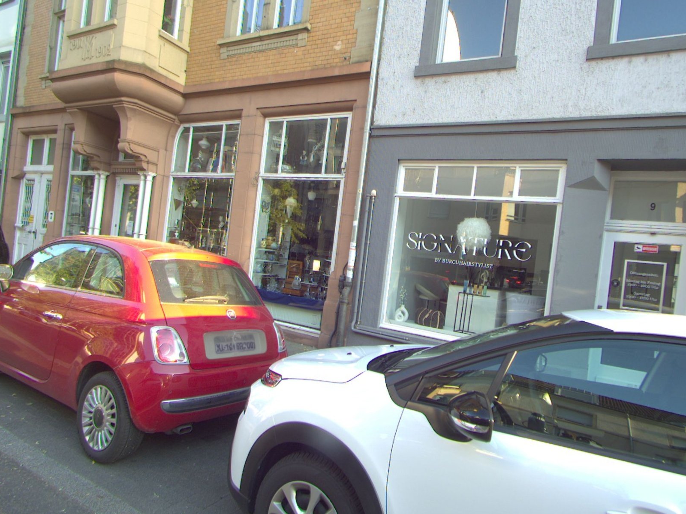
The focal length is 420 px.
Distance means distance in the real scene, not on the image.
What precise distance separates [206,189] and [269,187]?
319 inches

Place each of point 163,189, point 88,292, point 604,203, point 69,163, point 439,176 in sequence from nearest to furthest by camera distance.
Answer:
point 88,292
point 604,203
point 439,176
point 163,189
point 69,163

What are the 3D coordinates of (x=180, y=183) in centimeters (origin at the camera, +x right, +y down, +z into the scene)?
(-363, -157, 968)

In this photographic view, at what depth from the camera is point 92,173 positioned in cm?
1030

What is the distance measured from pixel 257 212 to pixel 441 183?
360cm

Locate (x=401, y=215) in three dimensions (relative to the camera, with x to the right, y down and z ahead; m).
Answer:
(0.97, -0.65, 6.93)

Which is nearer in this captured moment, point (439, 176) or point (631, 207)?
point (631, 207)

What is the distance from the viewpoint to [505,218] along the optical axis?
32.7 feet

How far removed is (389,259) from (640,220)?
3405 mm

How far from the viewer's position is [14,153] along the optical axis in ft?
41.8

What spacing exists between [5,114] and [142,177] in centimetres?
742

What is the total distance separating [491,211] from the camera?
932 cm

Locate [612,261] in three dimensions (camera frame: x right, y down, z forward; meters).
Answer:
(3.60, 0.06, 5.49)

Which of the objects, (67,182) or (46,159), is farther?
(46,159)

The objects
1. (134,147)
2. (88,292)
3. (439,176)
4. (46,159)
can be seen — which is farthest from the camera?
(46,159)

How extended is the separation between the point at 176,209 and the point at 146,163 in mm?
1097

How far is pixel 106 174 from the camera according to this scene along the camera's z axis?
391 inches

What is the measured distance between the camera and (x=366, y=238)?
6.70m

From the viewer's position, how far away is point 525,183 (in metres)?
5.70

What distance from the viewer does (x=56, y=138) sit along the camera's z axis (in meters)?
11.6

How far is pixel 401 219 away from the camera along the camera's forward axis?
6.93m

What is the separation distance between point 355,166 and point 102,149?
6392mm

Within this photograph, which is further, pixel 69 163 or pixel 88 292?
pixel 69 163
